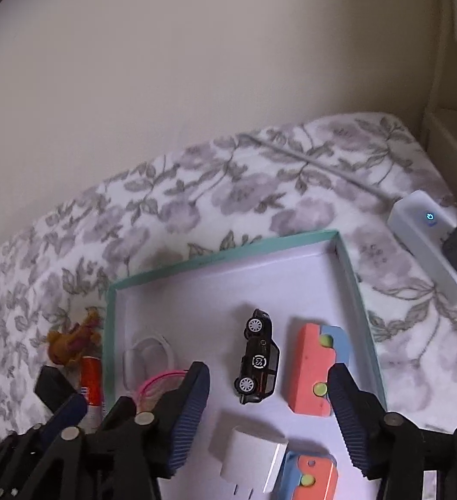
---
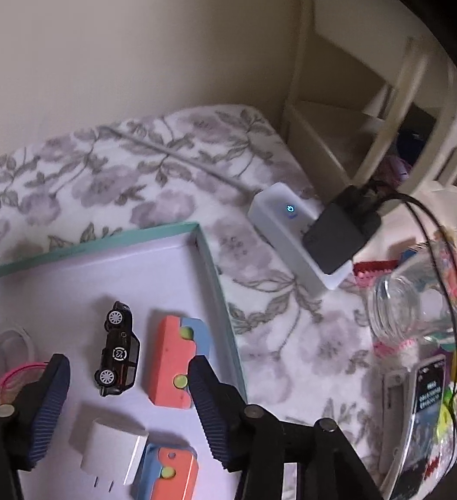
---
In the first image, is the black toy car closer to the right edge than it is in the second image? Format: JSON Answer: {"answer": "yes"}
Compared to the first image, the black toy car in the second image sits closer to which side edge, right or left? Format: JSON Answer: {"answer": "left"}
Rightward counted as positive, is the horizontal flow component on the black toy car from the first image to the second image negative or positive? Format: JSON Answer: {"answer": "negative"}
